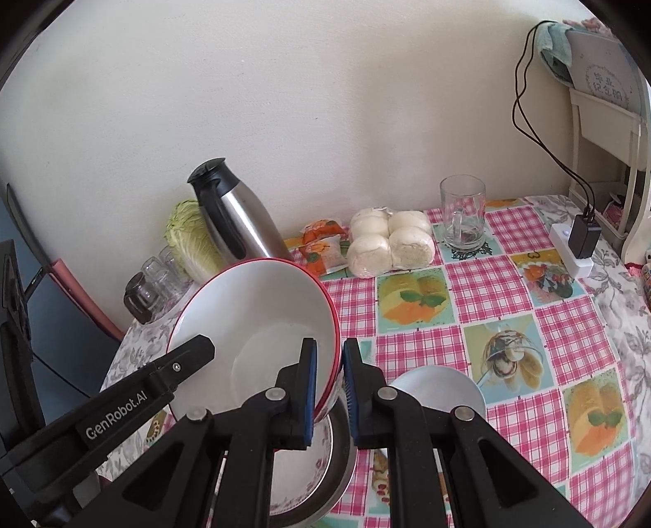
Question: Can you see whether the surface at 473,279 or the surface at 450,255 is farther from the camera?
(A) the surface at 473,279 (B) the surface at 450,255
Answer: (B) the surface at 450,255

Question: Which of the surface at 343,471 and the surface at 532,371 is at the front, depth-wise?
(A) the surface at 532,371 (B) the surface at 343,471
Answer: (B) the surface at 343,471

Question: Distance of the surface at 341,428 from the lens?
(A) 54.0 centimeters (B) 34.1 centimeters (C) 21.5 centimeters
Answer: (C) 21.5 centimeters

